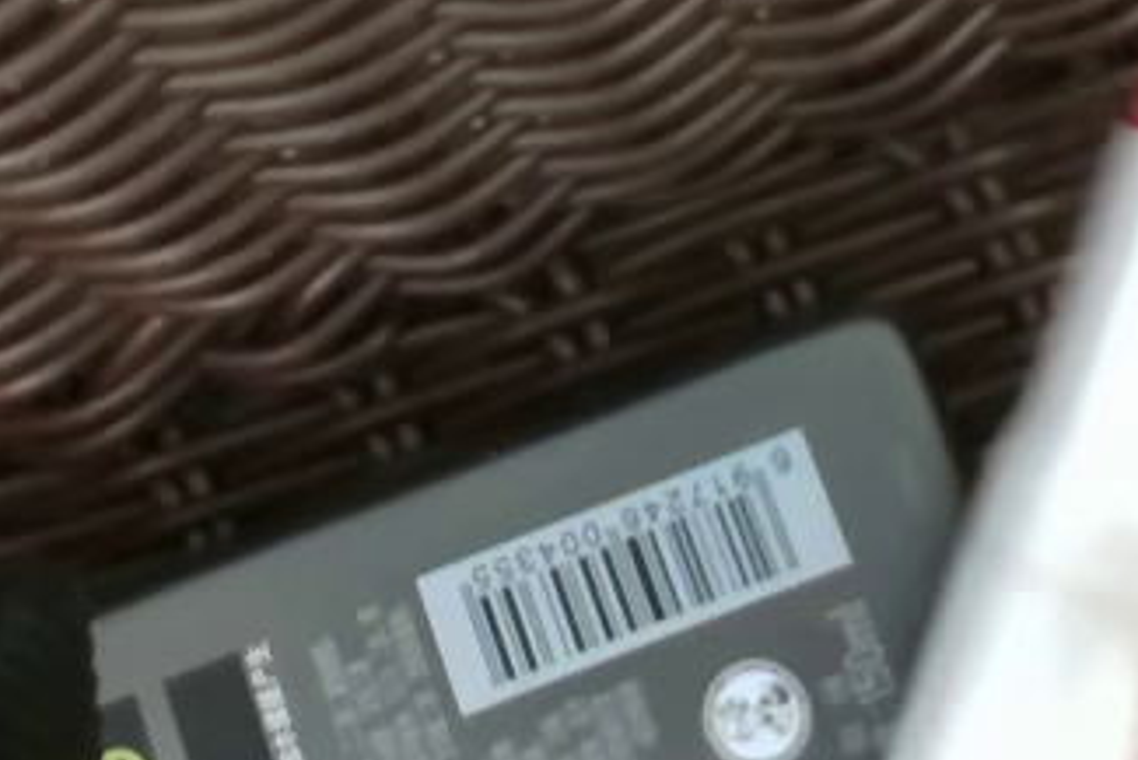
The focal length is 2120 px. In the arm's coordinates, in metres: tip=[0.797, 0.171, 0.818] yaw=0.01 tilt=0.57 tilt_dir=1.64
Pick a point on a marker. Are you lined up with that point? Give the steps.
Marker: at (1083, 548)
Going straight down, the gripper lands at: (691, 578)
Error right in the image ≈ 0.028 m
Error up in the image ≈ 0.003 m
Image right, in the arm's axes = (cos(yaw), sin(yaw)) = (cos(0.01), sin(0.01)) = (1.000, 0.010)
Image up, in the arm's axes = (-sin(yaw), cos(yaw)) = (-0.010, 1.000)
Move = error right × image right + error up × image up = 0.028 × (1.000, 0.010) + 0.003 × (-0.010, 1.000) = (0.028, 0.003) m
Goal = tip + move = (0.797, 0.171) + (0.028, 0.003) = (0.825, 0.174) m
Length of the move = √(0.028² + 0.003²) = 0.028 m
Lined up (within 0.02 m)? 0.028 ≥ 0.02, so no
